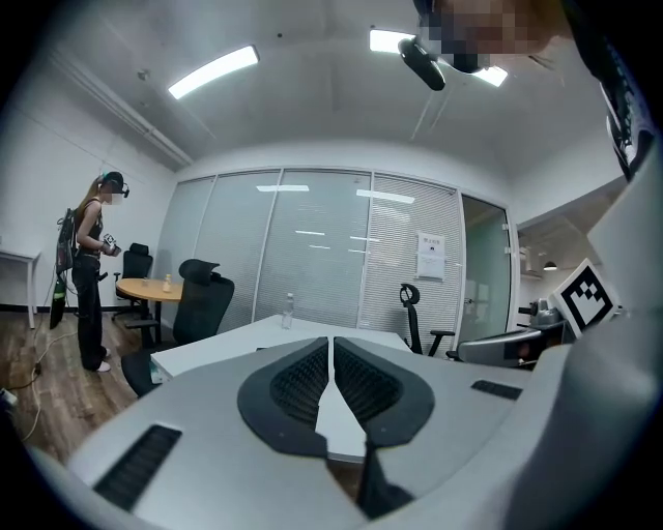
1. How far does the white table near 222,346 lie from the point of view of this shot?
A: 6.1 feet
B: 3.3 feet
C: 1.8 feet
D: 11.3 feet
C
2. How far does the spot at pixel 232,212 lie from the point of view of this shot?
A: 5.7 feet
B: 1.5 feet
C: 2.9 feet
A
3. How far does the spot at pixel 288,322 lie from the point of view of this shot?
A: 7.3 feet
B: 4.8 feet
C: 11.3 feet
D: 3.1 feet
D
4. How far does the spot at pixel 361,323 lie from the point of view of this shot?
A: 4.7 feet
B: 8.3 feet
C: 2.7 feet
A
5. How far does the spot at pixel 325,221 lie from the point of view of this shot?
A: 11.1 feet
B: 7.6 feet
C: 5.2 feet
C
6. How far does the spot at pixel 183,249 lie from the point of view of this shot?
A: 5.7 feet
B: 21.9 feet
C: 2.9 feet
D: 11.2 feet
A
